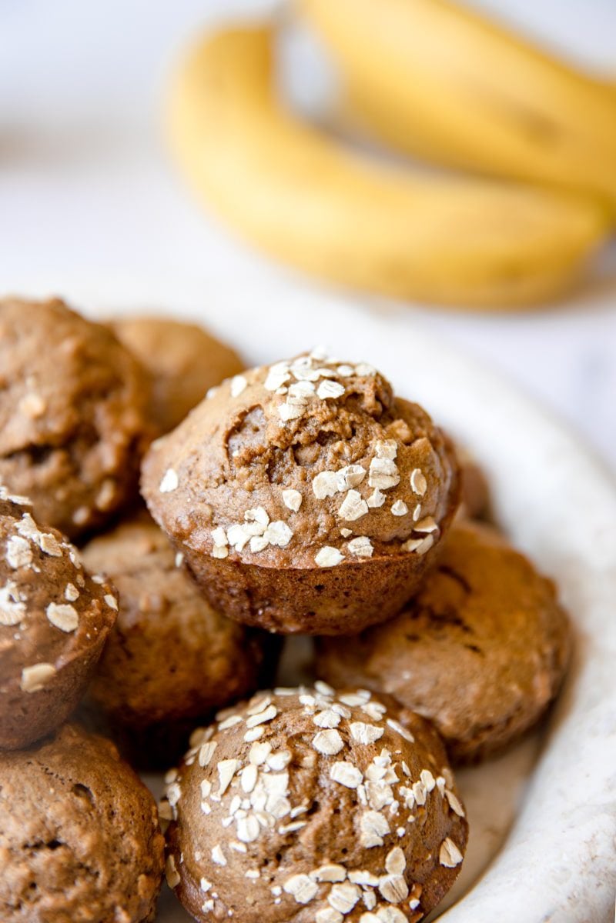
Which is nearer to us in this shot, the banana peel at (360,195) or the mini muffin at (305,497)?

the mini muffin

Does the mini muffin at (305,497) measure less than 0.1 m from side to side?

yes

